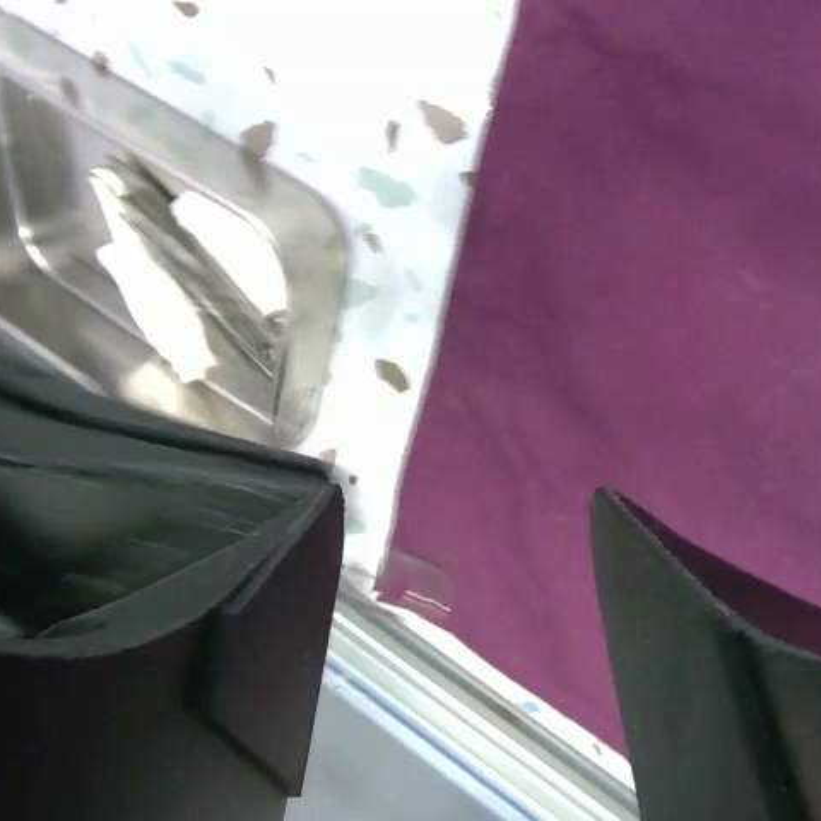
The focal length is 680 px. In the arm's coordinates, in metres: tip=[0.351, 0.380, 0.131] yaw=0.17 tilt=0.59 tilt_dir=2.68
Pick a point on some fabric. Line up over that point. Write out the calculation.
Fabric: pixel (729, 291)
Where the gripper would land: (623, 326)
Offset right in the image ≈ 0.033 m
Offset up in the image ≈ 0.019 m
Image right, in the arm's axes = (cos(yaw), sin(yaw)) = (cos(0.17), sin(0.17)) = (0.986, 0.169)
Image up, in the arm's axes = (-sin(yaw), cos(yaw)) = (-0.169, 0.986)
Move = offset right × image right + offset up × image up = 0.033 × (0.986, 0.169) + 0.019 × (-0.169, 0.986) = (0.029, 0.024) m
Target = tip + move = (0.351, 0.380) + (0.029, 0.024) = (0.380, 0.404) m
Length of the move = √(0.029² + 0.024²) = 0.038 m
Lined up already (within 0.02 m)? 0.038 ≥ 0.02, so no
